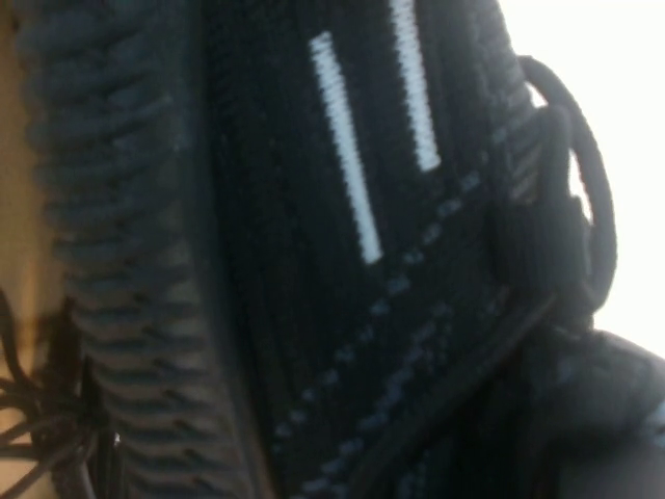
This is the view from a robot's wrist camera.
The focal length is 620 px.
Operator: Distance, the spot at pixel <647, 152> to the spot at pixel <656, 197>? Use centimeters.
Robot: 2.9 cm
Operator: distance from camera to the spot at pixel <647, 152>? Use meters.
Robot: 0.398 m
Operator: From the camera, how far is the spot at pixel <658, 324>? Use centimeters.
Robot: 40.1 cm
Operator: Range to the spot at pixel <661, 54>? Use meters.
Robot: 0.388 m
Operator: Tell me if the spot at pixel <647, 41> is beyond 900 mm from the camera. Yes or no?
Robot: no
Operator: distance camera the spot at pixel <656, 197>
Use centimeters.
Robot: 39.7 cm
